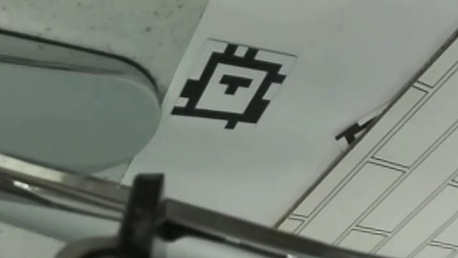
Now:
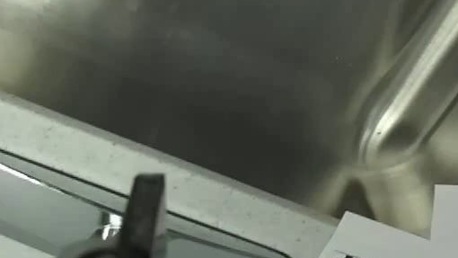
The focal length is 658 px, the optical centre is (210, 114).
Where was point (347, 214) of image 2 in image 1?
out of view
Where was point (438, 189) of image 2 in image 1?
out of view
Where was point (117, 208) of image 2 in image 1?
out of view
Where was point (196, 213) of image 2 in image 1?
out of view
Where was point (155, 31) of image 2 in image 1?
out of view
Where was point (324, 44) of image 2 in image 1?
out of view
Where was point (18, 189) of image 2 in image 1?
out of view
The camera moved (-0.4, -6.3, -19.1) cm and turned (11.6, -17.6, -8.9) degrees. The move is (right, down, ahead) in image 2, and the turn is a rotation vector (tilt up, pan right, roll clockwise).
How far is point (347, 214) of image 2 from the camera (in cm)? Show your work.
Same point in image 1: out of view, so can't triangulate
Depth ≈ 43.0 cm
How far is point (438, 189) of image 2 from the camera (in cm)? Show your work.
Same point in image 1: out of view, so can't triangulate
Depth ≈ 41.6 cm
